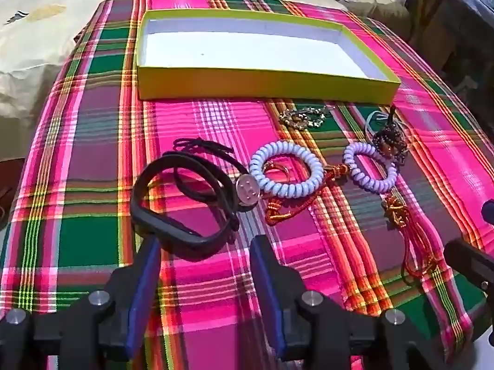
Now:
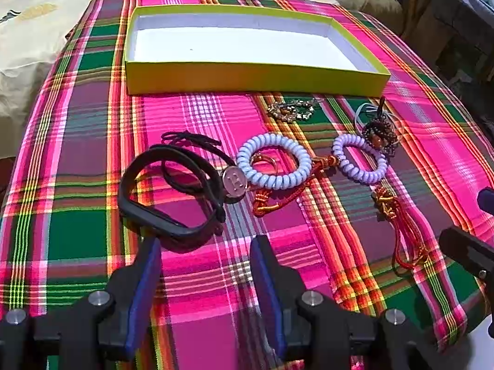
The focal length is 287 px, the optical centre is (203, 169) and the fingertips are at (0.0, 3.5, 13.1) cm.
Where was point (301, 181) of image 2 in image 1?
[313, 190]
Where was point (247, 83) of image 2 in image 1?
[259, 90]
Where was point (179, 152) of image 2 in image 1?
[192, 159]
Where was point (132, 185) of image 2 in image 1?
[145, 192]
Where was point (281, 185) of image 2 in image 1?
[293, 193]
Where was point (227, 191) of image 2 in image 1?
[240, 199]
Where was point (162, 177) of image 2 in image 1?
[174, 184]
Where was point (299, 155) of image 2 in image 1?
[311, 163]
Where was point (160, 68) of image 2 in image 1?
[172, 73]
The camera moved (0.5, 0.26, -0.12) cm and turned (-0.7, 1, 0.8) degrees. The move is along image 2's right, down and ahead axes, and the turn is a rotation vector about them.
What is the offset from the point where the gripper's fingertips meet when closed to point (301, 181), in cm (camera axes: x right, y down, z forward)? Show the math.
In image 1: (313, 190)
Lens distortion: small
Without the rotation = (313, 190) rotated by (0.7, -1, -0.8) degrees = (307, 185)
Parallax in x = 307 - 301 = 6 px, too small to triangulate
Depth by eye ~ 18.4 cm
Right of the camera ~ 6.5 cm
Down from the camera ~ 0.8 cm
From the fingertips = (right, down, depth) - fingertips = (6.5, 0.8, 18.4) - (0.0, 3.5, 13.1) = (6.5, -2.7, 5.3) cm
Between the fingers? no
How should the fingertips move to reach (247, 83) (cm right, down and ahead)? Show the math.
In image 1: (259, 90)
Lens distortion: small
Without the rotation = (259, 90) rotated by (0.7, -1, -0.8) degrees = (253, 86)
Parallax in x = 253 - 247 = 6 px, too small to triangulate
Depth by eye ~ 24.8 cm
Right of the camera ~ 3.9 cm
Down from the camera ~ -7.7 cm
From the fingertips = (right, down, depth) - fingertips = (3.9, -7.7, 24.8) - (0.0, 3.5, 13.1) = (3.9, -11.2, 11.7) cm
Between the fingers? no
